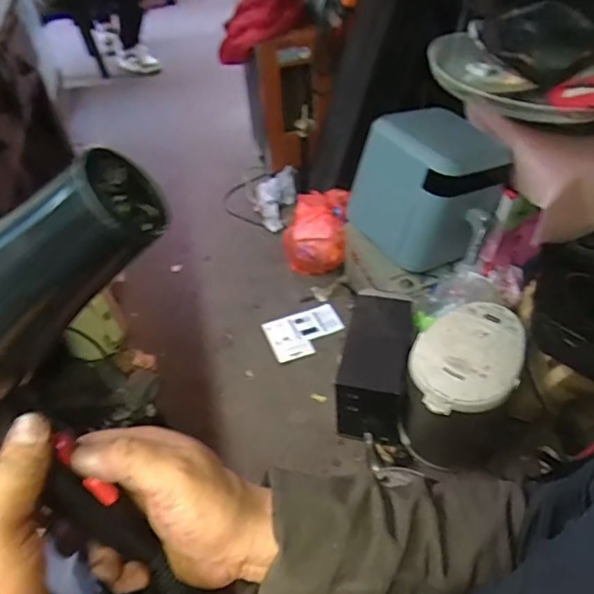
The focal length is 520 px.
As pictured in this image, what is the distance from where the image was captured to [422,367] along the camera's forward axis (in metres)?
1.064

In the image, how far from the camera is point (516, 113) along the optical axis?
3.918ft

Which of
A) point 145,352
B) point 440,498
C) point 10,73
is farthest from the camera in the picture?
point 145,352

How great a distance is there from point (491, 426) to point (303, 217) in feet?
2.622

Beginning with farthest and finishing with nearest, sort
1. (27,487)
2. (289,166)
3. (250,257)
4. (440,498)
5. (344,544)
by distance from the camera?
(289,166), (250,257), (440,498), (344,544), (27,487)

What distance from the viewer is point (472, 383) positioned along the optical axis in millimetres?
1013

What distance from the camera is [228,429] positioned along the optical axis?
51.57 inches

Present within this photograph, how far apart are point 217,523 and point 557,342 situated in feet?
2.876

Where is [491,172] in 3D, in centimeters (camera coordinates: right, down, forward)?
(47.6, -30.4, 127.3)

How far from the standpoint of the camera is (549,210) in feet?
3.791

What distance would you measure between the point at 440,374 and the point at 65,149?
47.93 inches

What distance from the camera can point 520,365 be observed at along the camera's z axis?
1.023 metres

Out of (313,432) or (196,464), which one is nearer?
(196,464)

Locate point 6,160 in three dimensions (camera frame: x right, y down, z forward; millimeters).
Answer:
(-576, -270, 1031)

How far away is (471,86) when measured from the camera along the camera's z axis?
3.665 feet

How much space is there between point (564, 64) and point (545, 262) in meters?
0.542

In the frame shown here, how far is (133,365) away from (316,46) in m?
1.197

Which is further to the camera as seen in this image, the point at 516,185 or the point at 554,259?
the point at 516,185

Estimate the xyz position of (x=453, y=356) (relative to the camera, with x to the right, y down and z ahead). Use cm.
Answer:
(31.5, 11.9, 104.7)

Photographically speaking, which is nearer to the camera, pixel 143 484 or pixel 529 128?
pixel 143 484

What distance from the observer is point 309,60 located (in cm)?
179.0

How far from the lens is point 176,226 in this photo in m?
1.731

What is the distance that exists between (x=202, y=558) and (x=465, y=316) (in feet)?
3.086
